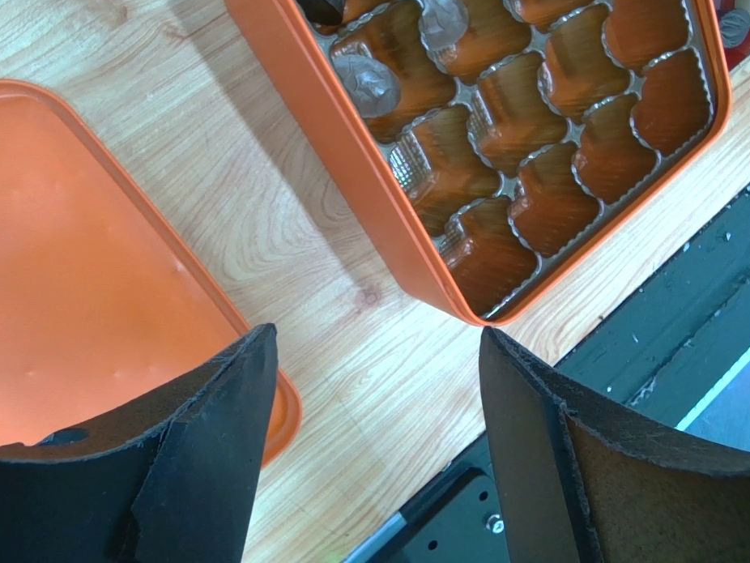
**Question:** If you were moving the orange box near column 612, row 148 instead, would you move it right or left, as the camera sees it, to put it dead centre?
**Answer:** Left.

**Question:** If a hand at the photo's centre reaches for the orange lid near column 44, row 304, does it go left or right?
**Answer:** Left.

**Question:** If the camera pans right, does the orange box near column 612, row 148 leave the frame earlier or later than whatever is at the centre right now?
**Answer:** Later.

